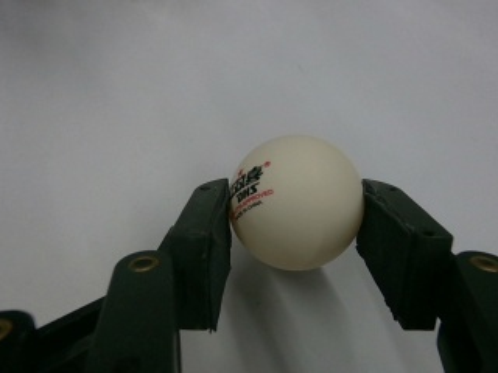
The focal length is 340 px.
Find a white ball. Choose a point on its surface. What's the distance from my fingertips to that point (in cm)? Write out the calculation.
Where the fingertips would meet: at (293, 205), depth ≈ 11.2 cm
White ball: at (296, 184), depth ≈ 7.1 cm
Ahead = object depth − fingertip depth = 7.1 − 11.2 = -4.1 cm
Right of the fingertips ≈ -0.3 cm
Down from the fingertips ≈ -0.7 cm
Straight-line distance = √(ahead² + right² + down²) = √((-4.1)² + (-0.3)² + (-0.7)²) = 4.2 cm
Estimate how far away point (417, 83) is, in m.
0.173
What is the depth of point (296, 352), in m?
0.108
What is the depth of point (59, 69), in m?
0.146
